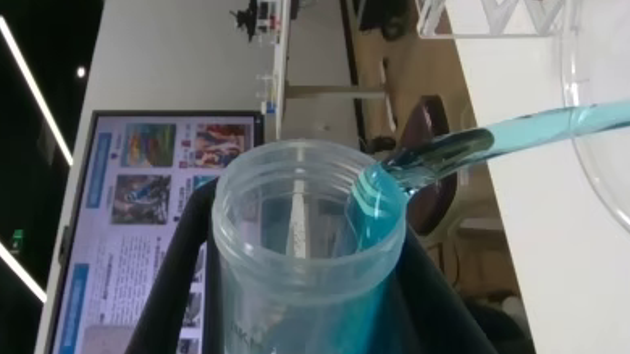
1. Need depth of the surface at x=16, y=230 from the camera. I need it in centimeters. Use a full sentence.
From the lens, the surface at x=16, y=230 is about 399 centimeters away.
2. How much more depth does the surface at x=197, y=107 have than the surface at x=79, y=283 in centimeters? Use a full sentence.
The range offset of the surface at x=197, y=107 beyond the surface at x=79, y=283 is 94 centimeters.
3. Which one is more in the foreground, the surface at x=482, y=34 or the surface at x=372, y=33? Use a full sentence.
Measured from the camera, the closer of the surface at x=482, y=34 and the surface at x=372, y=33 is the surface at x=482, y=34.
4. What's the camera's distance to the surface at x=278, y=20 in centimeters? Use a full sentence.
The z-distance from the camera to the surface at x=278, y=20 is 258 centimeters.
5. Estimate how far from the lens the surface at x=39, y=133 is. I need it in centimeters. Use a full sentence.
The distance between the lens and the surface at x=39, y=133 is 430 centimeters.
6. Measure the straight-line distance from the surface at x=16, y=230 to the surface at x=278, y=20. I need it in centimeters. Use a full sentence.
The distance from the surface at x=16, y=230 to the surface at x=278, y=20 is 292 centimeters.
